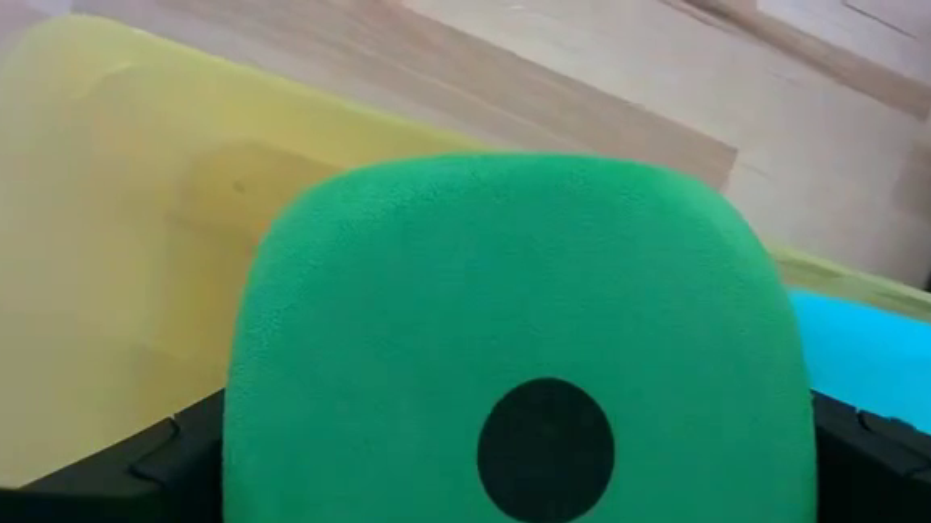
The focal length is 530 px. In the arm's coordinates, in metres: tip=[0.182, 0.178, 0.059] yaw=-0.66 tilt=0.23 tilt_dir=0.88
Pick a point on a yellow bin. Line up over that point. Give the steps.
Yellow bin: at (154, 144)
Spot straight below the gripper: (514, 376)
Offset right in the picture ≈ -0.111 m
Offset up in the picture ≈ 0.056 m
Picture right, in the arm's axes = (cos(yaw), sin(yaw)) = (cos(-0.66), sin(-0.66)) = (0.790, -0.613)
Picture up, in the arm's axes = (-sin(yaw), cos(yaw)) = (0.613, 0.790)
Move = offset right × picture right + offset up × picture up = -0.111 × (0.790, -0.613) + 0.056 × (0.613, 0.790) = (-0.053, 0.112) m
New position = tip + move = (0.182, 0.178) + (-0.053, 0.112) = (0.129, 0.290) m
Distance to move = √((-0.053)² + 0.112²) = 0.124 m
Lined up before moving (within 0.02 m)? 0.124 ≥ 0.02, so no
